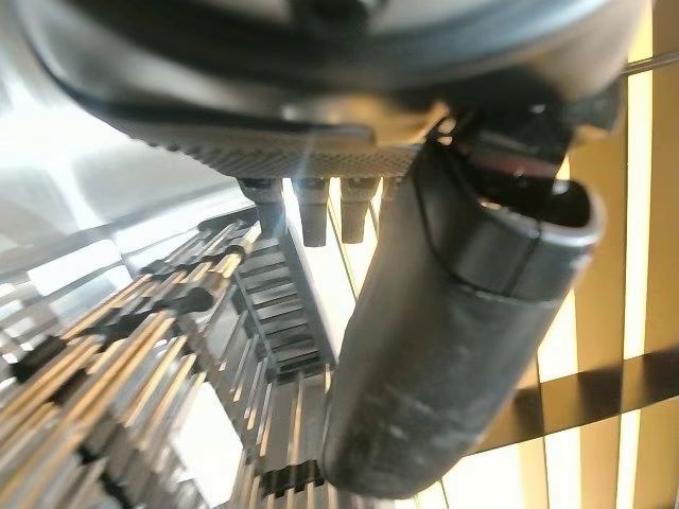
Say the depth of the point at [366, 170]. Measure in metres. The depth is 0.078 m.
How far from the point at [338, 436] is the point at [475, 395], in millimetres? My estimate is 34 mm.
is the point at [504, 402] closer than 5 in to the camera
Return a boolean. True
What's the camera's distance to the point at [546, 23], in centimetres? I'd estimate 4.1 cm.
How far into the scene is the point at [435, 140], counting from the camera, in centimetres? 5.5 cm.
